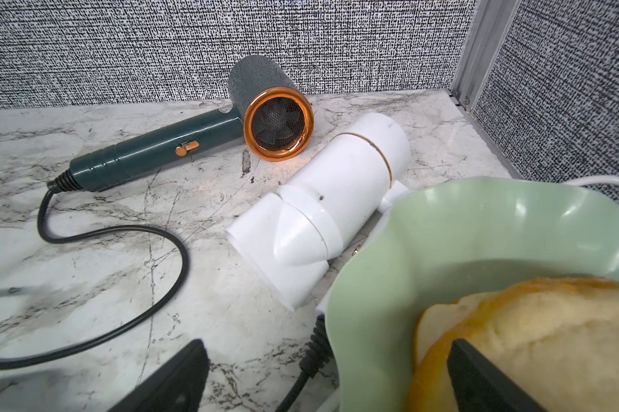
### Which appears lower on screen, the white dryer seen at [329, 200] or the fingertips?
the fingertips

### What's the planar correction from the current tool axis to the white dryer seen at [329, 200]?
left: 0.001 m, then up: 0.021 m

